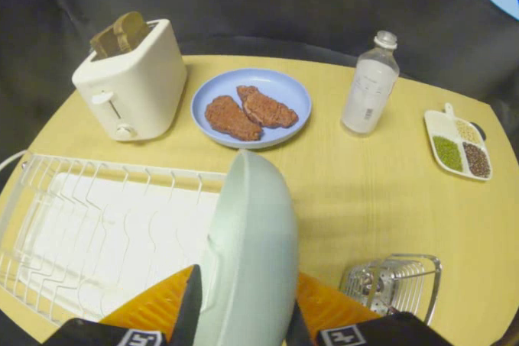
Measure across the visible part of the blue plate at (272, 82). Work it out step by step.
Physical span ~ 19.7 cm
Edge pixels: (191, 108), (311, 108)
Apparent span = 311 - 191 = 120 px
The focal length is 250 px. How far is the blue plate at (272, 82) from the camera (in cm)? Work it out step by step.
Distance from the camera = focal length * physical span / apparent span = 250 * 19.7 / 120 = 41.0 cm
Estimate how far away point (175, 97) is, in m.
0.409
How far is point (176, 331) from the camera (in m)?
0.074
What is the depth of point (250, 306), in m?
0.076
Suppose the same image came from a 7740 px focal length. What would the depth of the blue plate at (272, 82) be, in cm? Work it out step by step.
Distance from the camera = focal length * physical span / apparent span = 7740 * 19.7 / 120 = 1270.7 cm
